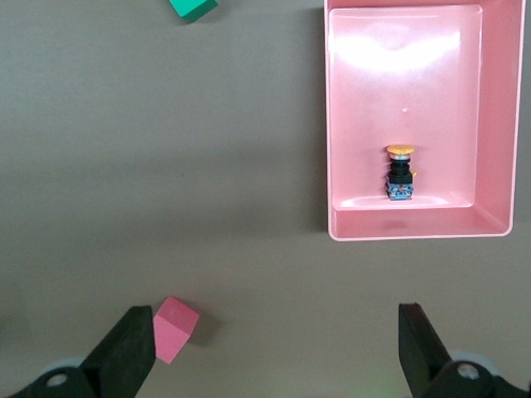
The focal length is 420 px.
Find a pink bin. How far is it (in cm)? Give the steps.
Location: (424, 55)
Edges: (327, 111), (518, 108)
Span in pixels = sqrt((518 - 327)**2 + (111 - 108)**2) = 191 px
True span ~ 25.5 cm
Depth = focal length * true span / span in pixels = 420 * 25.5 / 191 = 56.1 cm
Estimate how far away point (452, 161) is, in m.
0.629
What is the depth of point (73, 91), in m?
0.613
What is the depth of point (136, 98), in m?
0.614
